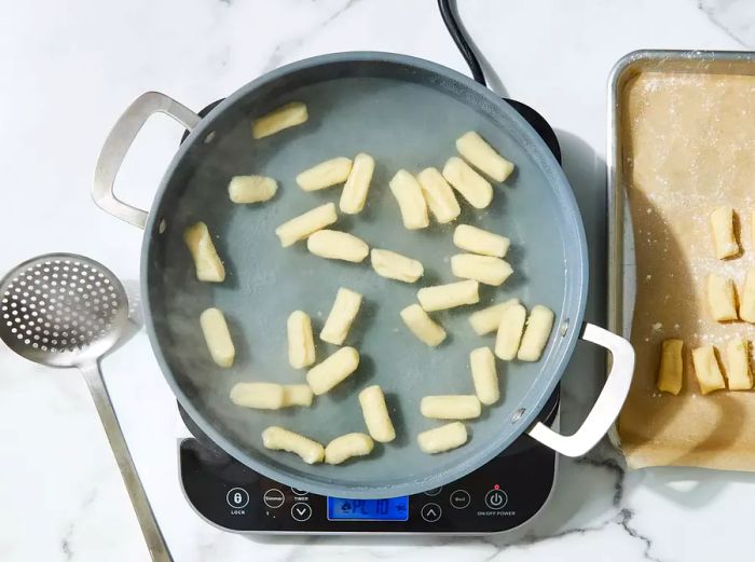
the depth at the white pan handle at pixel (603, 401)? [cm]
Measured from the camera, the white pan handle at pixel (603, 401) is 96.0 centimeters away.
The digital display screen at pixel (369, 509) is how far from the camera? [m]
The camera is separated from the digital display screen at pixel (369, 509) by 1.073 meters.
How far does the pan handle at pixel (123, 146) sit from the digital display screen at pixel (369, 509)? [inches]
As the crow flies, the digital display screen at pixel (369, 509) to the pan handle at pixel (123, 146) is 13.3 inches.
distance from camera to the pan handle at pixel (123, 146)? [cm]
The camera sees the pan handle at pixel (123, 146) at a depth of 98.1 centimeters.
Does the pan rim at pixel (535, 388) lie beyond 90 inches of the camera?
no
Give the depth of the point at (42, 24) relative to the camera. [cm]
The range from the camera to the point at (42, 24) is 113.0 centimeters.
